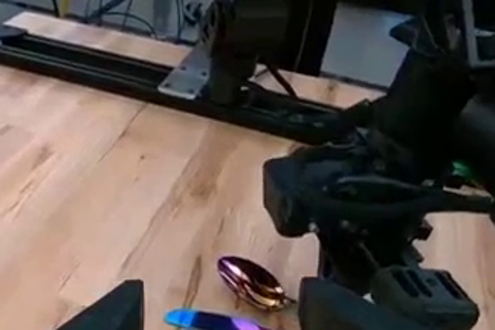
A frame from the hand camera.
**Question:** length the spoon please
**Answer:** 6.9 centimetres

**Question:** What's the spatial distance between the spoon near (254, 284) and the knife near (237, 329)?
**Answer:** 4.3 centimetres

